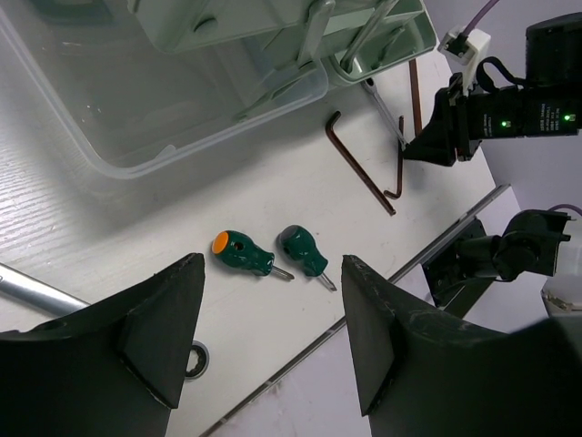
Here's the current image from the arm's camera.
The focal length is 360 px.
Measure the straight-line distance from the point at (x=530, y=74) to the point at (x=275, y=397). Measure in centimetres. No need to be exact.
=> I get 43 cm.
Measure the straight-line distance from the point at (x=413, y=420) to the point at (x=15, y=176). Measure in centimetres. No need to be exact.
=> I get 30 cm.
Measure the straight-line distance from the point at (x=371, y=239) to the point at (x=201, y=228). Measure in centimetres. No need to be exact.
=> I get 24 cm.
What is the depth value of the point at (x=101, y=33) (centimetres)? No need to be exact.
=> Around 32 cm.
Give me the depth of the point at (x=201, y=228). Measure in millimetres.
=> The point at (x=201, y=228) sits about 338 mm away.
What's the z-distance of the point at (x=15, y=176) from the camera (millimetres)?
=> 261 mm.
